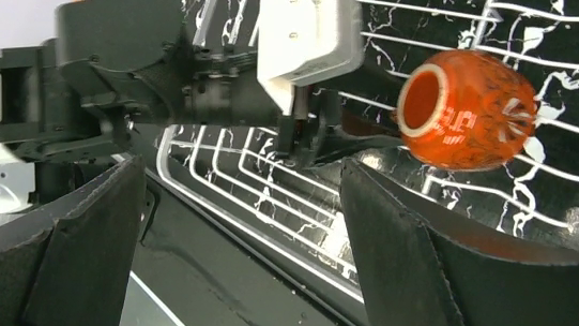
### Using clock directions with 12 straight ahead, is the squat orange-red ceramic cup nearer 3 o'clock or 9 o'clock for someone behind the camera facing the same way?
3 o'clock

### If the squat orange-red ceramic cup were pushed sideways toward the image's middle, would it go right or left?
Left

